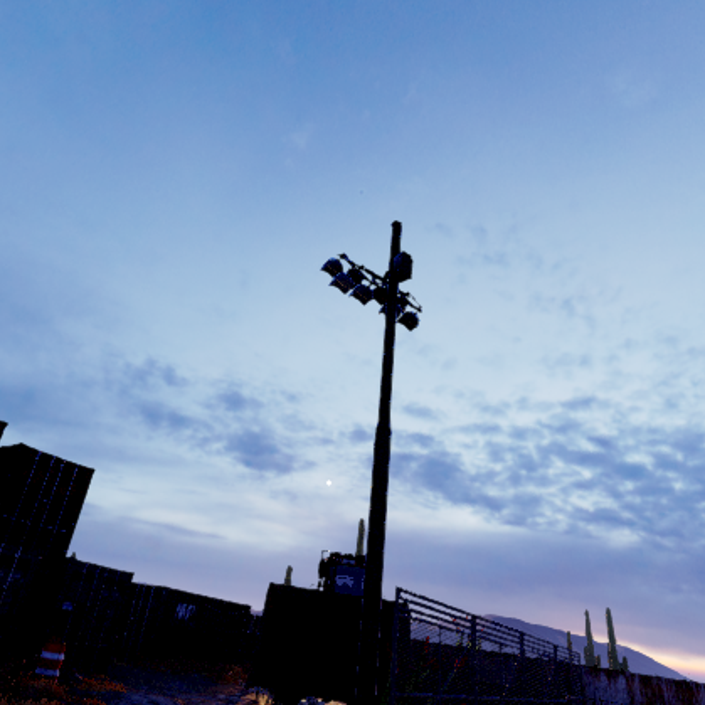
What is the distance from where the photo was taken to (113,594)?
14.9 metres

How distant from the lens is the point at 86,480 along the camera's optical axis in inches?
619

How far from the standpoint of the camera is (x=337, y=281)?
13.3 metres

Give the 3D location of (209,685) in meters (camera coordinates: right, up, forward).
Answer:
(-4.68, -10.56, 17.36)

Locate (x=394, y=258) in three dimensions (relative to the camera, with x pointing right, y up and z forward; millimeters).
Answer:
(960, 2398, 13592)

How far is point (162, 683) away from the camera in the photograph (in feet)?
51.0

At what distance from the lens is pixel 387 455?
37.4ft

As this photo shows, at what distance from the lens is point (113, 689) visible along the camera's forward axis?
1165 centimetres

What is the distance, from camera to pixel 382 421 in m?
11.7

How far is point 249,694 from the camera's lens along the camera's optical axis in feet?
53.8

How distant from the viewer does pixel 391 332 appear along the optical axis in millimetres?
12739
